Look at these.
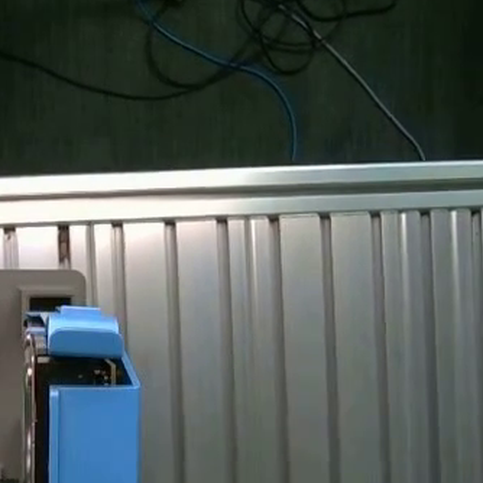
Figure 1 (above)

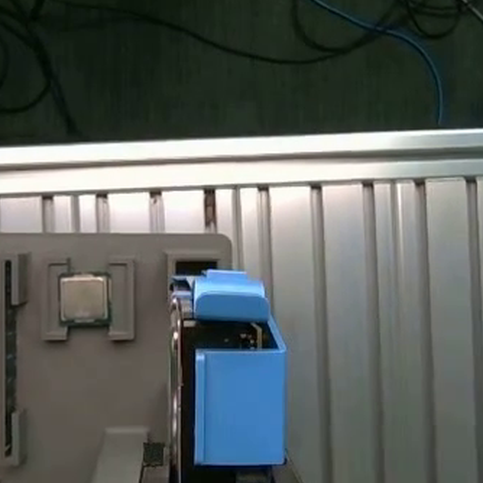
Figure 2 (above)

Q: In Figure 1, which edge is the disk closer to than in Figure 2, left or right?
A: left
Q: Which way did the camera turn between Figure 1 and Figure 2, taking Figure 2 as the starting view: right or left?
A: right
